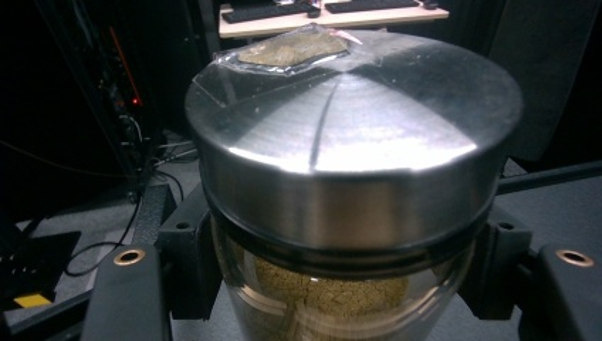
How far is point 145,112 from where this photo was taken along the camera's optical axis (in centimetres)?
193.2

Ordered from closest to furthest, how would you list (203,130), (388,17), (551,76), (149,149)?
(203,130) → (551,76) → (388,17) → (149,149)

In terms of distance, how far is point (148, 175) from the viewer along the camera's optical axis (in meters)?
1.714

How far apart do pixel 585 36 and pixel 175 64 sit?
1797 mm

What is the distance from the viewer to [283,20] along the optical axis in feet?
4.925

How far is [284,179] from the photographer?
54 millimetres

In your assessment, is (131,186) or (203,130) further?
(131,186)

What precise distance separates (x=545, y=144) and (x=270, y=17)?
1332mm

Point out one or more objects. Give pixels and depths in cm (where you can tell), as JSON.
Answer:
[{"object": "glass jar", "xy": [334, 284]}, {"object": "brushed metal lid", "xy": [348, 135], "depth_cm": 5.8}]

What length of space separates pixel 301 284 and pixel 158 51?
6.601 ft

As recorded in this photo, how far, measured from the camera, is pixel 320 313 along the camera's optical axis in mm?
67

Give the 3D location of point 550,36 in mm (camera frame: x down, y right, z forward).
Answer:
(-444, 821, 1009)

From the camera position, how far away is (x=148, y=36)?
1.729 metres

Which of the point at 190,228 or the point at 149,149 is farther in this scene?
the point at 149,149

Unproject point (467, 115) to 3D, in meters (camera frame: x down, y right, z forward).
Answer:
(-0.011, 0.033, 0.061)

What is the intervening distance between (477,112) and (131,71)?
7.005 ft

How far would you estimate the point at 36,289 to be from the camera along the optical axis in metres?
1.204

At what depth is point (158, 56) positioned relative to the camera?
1780mm
